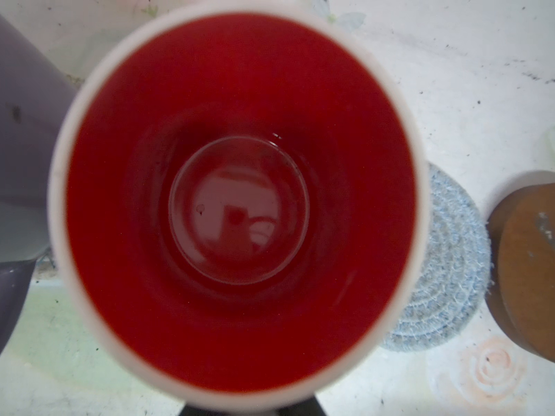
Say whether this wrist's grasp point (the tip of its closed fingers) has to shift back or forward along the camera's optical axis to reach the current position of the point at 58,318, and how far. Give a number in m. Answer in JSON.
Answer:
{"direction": "forward", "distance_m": 0.018}

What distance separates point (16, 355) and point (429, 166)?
25.8cm

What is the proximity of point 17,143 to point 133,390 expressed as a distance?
0.127 metres

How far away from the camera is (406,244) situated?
0.204ft

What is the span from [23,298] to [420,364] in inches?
8.41

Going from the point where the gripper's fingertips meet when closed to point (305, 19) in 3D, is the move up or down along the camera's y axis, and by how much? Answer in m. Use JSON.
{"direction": "up", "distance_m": 0.089}

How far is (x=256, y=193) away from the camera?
0.431 feet

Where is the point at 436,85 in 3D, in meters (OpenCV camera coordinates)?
(0.109, -0.080, 0.174)

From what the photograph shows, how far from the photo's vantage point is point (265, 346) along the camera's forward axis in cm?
6.9

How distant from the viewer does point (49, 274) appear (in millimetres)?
111

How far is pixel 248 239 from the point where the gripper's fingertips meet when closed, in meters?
0.048

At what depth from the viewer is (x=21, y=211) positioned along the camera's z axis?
2.38 inches

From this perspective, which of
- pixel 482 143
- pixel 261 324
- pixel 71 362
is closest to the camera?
pixel 261 324

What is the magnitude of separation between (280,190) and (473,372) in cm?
16.6

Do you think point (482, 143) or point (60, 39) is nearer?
point (60, 39)

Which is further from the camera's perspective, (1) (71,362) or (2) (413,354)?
(2) (413,354)

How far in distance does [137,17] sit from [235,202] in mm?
122

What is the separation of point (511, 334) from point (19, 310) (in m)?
0.269

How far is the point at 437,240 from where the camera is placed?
0.159 m

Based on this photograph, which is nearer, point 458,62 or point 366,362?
point 366,362

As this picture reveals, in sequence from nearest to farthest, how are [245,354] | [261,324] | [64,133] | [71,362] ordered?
[64,133]
[245,354]
[261,324]
[71,362]

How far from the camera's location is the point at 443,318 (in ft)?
0.515

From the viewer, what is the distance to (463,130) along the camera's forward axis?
0.580 ft

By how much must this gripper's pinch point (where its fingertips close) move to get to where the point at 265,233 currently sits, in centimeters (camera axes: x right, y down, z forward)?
(0.4, -3.5, 3.6)

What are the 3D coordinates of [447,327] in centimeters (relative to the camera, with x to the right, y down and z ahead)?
(10.2, 6.8, 15.7)

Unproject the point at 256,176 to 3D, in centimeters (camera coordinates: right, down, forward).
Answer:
(-1.3, -1.7, 13.2)

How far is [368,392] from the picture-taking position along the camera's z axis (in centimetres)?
15.0
